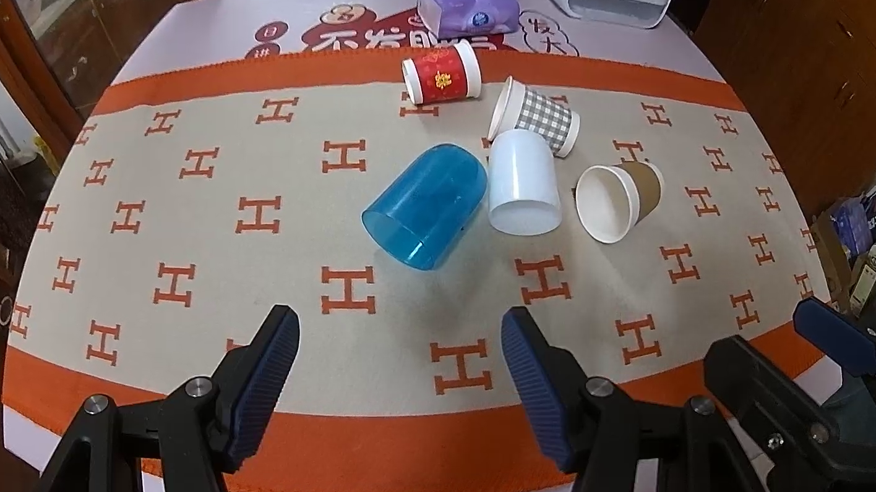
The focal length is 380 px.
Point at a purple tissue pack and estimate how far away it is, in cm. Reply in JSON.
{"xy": [464, 8], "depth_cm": 50.1}
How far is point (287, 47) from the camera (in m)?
0.527
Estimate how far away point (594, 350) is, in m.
0.293
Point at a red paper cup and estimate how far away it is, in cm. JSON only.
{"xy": [443, 72], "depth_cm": 40.5}
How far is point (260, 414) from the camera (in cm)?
8.2
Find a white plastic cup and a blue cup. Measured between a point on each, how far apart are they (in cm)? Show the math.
White plastic cup: pixel (523, 201), depth ≈ 31.3 cm
Blue cup: pixel (423, 212), depth ≈ 31.3 cm
Offset in the image plane ≈ 8.6 cm
Depth offset = 31.3 - 31.3 = 0.0 cm
Straight-line distance = sqrt(offset in the image plane^2 + depth offset^2) = sqrt(8.6^2 + 0.0^2) = 8.6 cm
